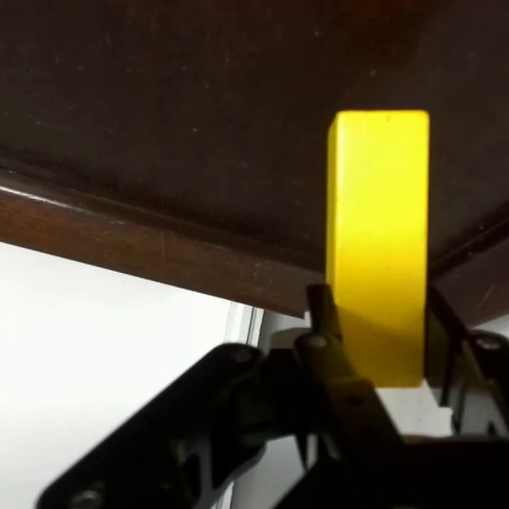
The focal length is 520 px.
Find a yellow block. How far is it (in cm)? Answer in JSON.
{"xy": [377, 138], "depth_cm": 14.7}
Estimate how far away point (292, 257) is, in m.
0.306
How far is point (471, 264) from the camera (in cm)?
26.5
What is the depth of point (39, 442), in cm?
114.8
